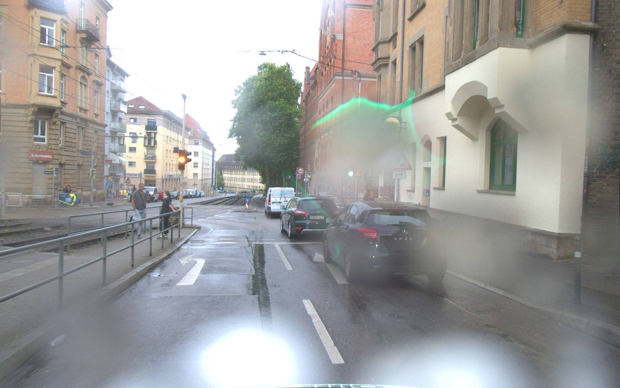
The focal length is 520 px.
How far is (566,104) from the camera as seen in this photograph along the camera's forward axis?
11.0 m

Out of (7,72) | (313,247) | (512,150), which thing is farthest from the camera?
(7,72)

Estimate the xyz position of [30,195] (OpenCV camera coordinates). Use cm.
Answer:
(-2240, 34, 4110)

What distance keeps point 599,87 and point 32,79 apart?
41.1 meters

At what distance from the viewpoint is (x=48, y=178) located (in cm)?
4214

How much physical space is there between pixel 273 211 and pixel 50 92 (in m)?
23.0

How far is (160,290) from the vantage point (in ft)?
27.5

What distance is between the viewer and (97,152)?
175ft

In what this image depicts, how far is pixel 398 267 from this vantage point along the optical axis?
28.5 feet

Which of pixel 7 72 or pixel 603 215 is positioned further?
pixel 7 72

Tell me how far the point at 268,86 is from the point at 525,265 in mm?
67283

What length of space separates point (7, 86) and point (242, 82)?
1489 inches

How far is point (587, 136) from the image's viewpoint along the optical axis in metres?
11.1

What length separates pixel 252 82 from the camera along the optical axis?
75226 millimetres

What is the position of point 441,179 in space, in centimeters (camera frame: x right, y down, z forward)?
(457, -39, 1890)

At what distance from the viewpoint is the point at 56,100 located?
1622 inches

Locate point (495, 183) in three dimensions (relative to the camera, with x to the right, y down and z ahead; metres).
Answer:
(5.17, -0.21, 14.95)

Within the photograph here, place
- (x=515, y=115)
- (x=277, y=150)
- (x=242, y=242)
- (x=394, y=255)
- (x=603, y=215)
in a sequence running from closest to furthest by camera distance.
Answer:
(x=394, y=255) < (x=603, y=215) < (x=515, y=115) < (x=242, y=242) < (x=277, y=150)

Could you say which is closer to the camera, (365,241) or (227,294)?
(227,294)

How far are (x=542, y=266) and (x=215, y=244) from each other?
31.1 ft

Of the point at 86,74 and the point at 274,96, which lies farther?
the point at 274,96

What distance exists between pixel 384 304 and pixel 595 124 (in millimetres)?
6291

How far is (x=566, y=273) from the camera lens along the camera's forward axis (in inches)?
372
